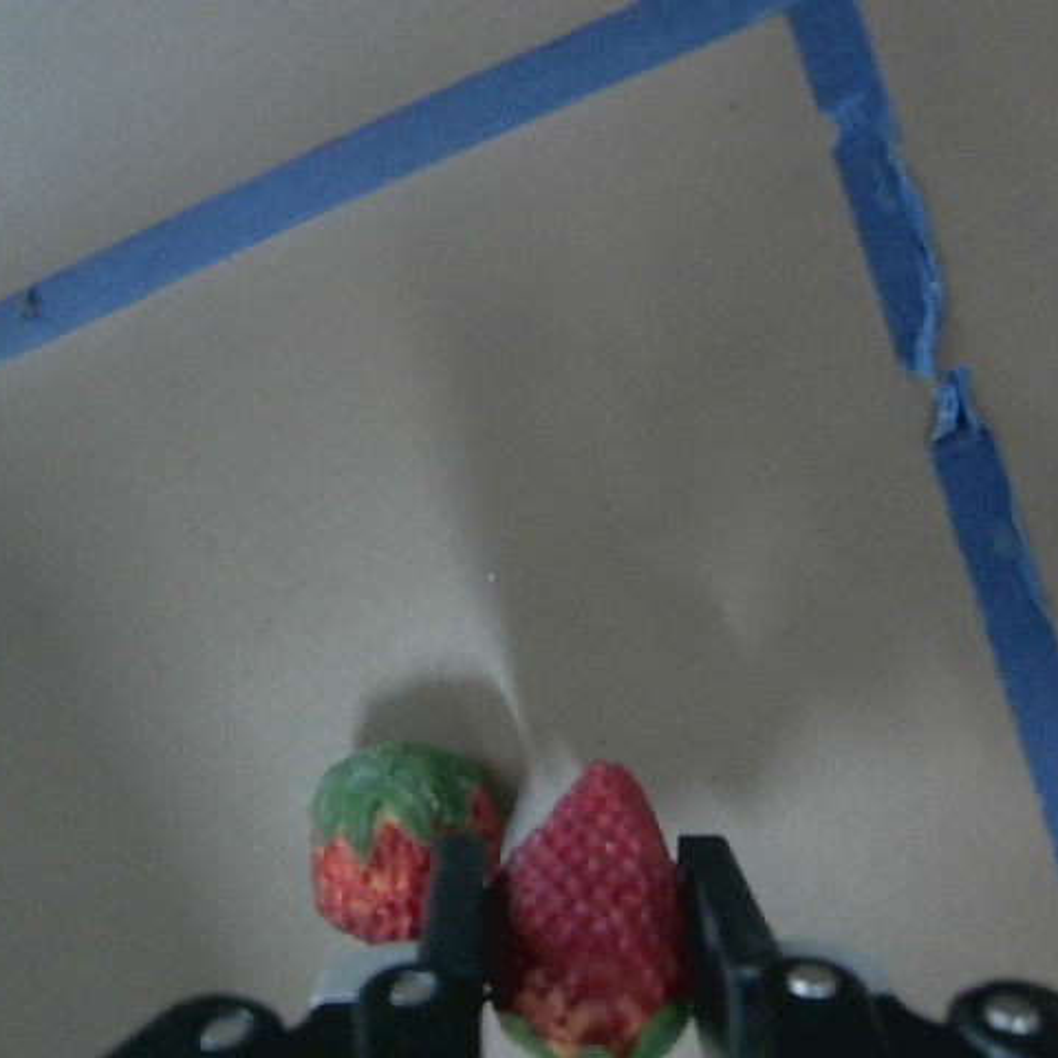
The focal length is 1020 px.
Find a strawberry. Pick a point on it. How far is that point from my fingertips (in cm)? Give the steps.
Where the fingertips would meet: at (581, 901), depth ≈ 16.0 cm
Strawberry: at (591, 975), depth ≈ 12.5 cm
Forward = object depth - fingertip depth = 12.5 - 16.0 = -3.5 cm
Right of the fingertips ≈ -0.1 cm
Down from the fingertips ≈ -0.4 cm
Distance = sqrt(forward^2 + right^2 + down^2) = sqrt((-3.5)^2 + (-0.1)^2 + (-0.4)^2) = 3.5 cm
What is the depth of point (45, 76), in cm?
17.3
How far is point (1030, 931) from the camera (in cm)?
16.4
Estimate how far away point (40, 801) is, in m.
0.195
